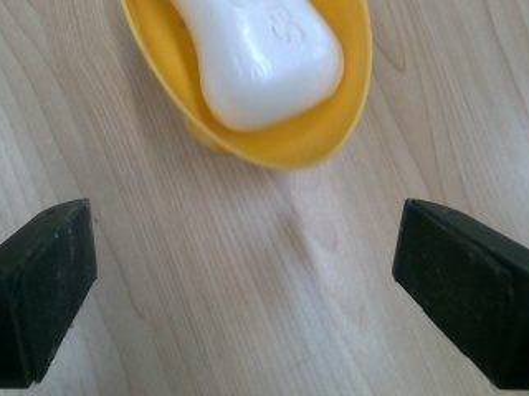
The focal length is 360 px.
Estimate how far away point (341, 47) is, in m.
0.123
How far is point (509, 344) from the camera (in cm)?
6.4
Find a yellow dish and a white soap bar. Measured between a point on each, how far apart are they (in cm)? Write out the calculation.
Yellow dish: pixel (293, 144), depth ≈ 12.0 cm
White soap bar: pixel (266, 42), depth ≈ 11.3 cm
Gap across the image ≈ 3.3 cm
Depth gap = 12.0 − 11.3 = 0.7 cm
Total distance = √(gap across the image² + depth gap²) = √(3.3² + 0.7²) = 3.4 cm
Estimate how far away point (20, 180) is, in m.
0.167
